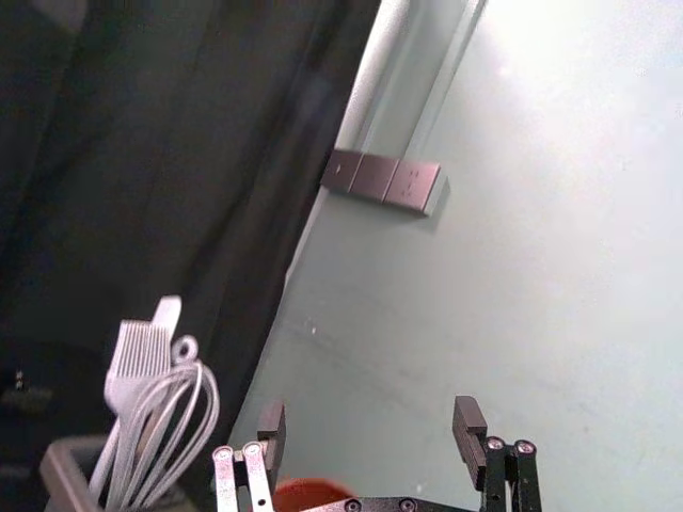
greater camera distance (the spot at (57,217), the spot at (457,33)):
The spot at (457,33).
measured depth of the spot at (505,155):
28.9 in.
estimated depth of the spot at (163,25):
27.8 in.
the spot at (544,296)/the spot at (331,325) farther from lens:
The spot at (331,325).
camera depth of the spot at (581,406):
23.3 in.
